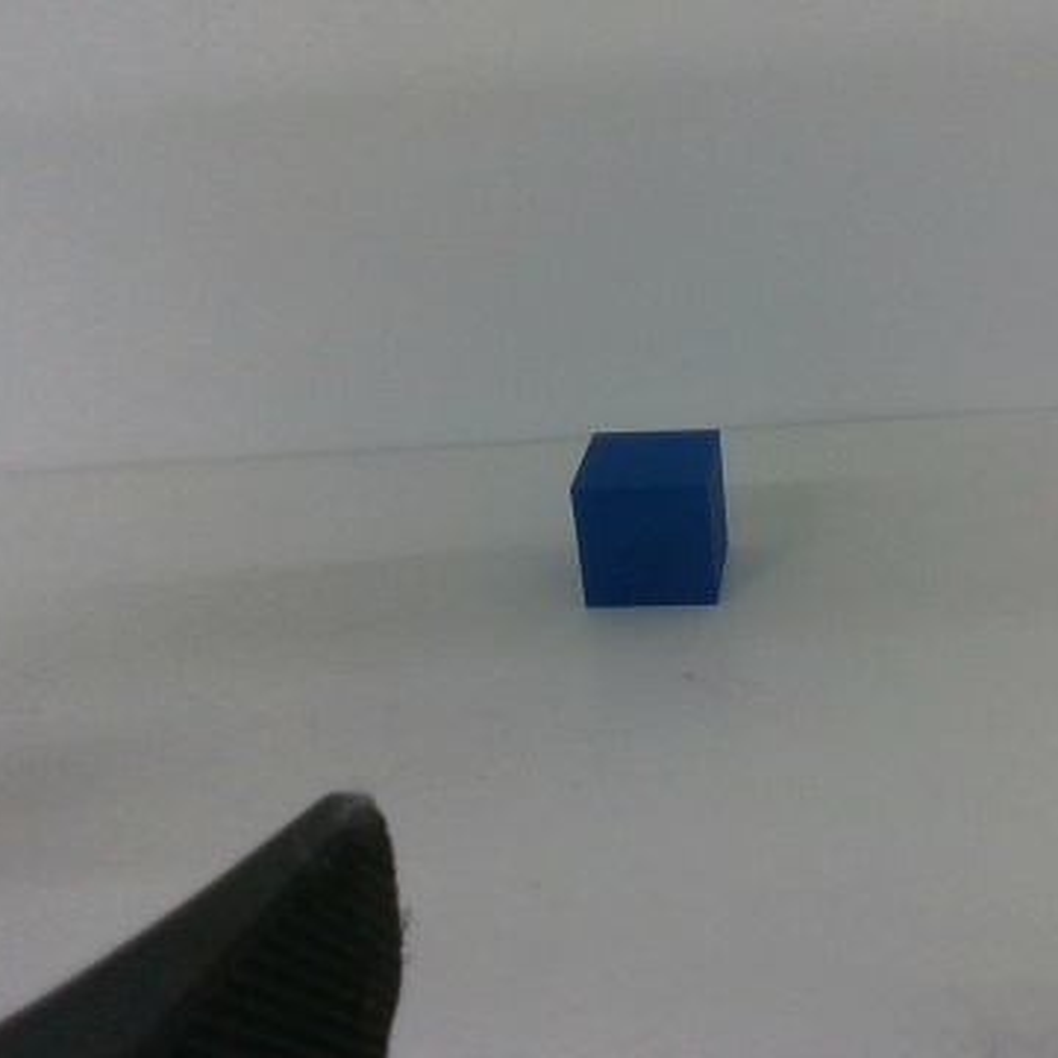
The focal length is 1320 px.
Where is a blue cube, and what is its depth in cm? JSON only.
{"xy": [648, 486], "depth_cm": 46.8}
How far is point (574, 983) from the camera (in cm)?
32.7
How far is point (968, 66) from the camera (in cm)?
58.2
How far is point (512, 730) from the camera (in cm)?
43.2
